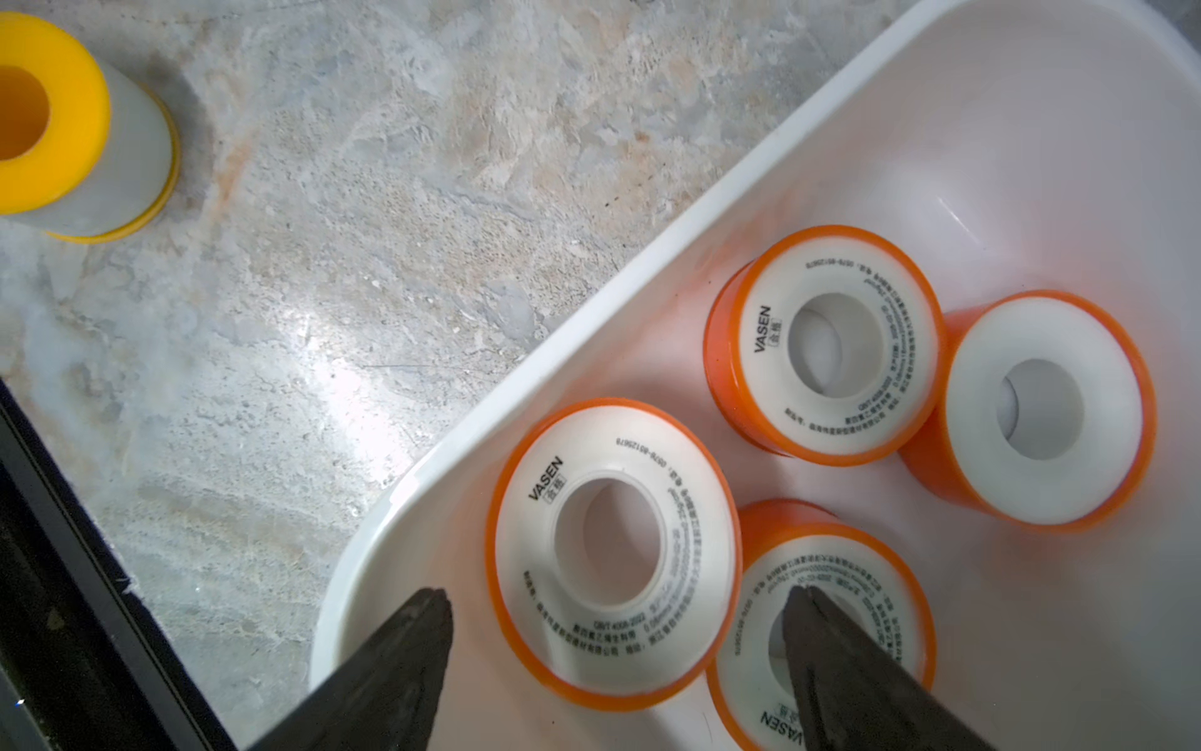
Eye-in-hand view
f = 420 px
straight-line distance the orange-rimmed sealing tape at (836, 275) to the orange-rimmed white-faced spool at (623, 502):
9.6 cm
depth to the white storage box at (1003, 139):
13.3 cm
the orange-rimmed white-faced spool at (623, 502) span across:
7.1 cm
